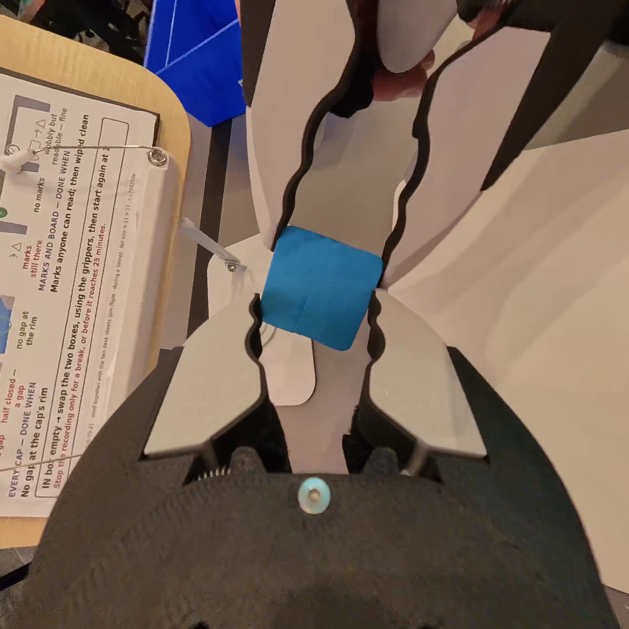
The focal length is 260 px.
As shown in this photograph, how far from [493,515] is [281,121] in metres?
0.124

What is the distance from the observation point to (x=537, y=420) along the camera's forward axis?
0.204 metres

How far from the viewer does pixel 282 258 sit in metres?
0.122

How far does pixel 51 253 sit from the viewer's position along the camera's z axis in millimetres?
177

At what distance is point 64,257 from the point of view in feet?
0.585

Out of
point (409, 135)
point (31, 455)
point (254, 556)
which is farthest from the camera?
point (409, 135)

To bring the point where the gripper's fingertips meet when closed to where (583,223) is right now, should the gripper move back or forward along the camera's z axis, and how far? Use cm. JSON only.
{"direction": "forward", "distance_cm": 6.1}

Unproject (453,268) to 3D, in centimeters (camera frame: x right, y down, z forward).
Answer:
(12.9, -4.3, 24.5)

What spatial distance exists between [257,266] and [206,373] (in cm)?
29.5

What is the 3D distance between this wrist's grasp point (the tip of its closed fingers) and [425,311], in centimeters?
15.2

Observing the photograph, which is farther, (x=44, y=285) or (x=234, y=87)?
(x=234, y=87)

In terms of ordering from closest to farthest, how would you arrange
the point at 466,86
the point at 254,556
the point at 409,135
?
the point at 254,556 → the point at 466,86 → the point at 409,135

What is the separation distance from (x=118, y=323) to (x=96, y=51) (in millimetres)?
195

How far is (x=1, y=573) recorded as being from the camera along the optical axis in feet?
7.311

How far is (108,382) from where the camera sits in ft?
0.591

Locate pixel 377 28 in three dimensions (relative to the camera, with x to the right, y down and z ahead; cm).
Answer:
(2.4, -11.1, 10.3)

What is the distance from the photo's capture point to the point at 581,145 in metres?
0.209

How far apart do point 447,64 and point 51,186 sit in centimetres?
23.9

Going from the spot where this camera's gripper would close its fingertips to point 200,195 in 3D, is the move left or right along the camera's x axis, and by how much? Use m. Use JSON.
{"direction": "left", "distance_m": 0.192}

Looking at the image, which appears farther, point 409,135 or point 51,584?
point 409,135

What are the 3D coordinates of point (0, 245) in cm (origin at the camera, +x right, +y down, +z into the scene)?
(-20.2, -4.4, 17.0)

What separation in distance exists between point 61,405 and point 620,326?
389 millimetres

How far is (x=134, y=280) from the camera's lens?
17.4cm

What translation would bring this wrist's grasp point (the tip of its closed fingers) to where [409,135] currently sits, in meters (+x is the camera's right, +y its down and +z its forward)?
(0.100, -0.179, 0.136)

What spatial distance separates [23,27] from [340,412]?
38.6 centimetres

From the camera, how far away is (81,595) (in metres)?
0.038

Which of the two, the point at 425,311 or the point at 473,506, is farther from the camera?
the point at 425,311
